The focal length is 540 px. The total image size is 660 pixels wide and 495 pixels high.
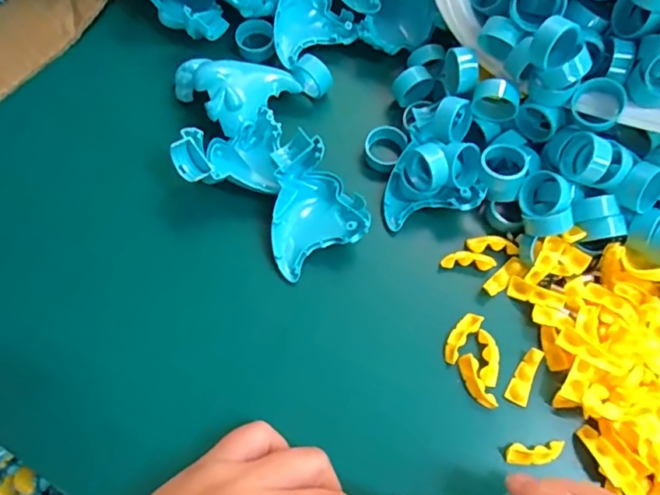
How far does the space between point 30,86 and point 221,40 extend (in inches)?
4.92

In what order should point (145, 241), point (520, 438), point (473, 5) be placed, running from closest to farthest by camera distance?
point (520, 438) → point (473, 5) → point (145, 241)

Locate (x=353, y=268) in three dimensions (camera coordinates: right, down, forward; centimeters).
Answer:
(1.4, 1.2, 30.8)

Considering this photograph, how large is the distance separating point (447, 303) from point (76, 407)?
0.222 meters

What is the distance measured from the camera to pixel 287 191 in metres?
0.306

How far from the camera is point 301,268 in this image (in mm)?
302

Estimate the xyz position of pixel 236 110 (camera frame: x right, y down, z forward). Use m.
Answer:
(-0.054, -0.079, 0.312)

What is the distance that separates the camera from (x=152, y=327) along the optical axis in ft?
1.071

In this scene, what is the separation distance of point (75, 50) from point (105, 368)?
0.206 metres

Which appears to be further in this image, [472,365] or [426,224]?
[426,224]

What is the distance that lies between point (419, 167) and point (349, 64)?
0.092 meters

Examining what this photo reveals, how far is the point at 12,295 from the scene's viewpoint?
13.28 inches

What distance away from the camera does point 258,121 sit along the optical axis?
0.324m

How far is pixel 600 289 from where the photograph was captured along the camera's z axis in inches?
11.45

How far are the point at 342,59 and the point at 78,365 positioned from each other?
251 mm

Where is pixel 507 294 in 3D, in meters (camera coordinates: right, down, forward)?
(0.099, 0.026, 0.300)

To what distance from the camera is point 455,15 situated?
0.306 metres

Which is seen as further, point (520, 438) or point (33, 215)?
point (33, 215)

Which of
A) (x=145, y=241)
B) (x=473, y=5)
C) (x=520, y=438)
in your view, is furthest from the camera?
(x=145, y=241)

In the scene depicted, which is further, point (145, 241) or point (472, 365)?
point (145, 241)

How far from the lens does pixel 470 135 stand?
12.42 inches

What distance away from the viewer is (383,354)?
30.3cm

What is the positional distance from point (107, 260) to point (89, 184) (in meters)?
0.051
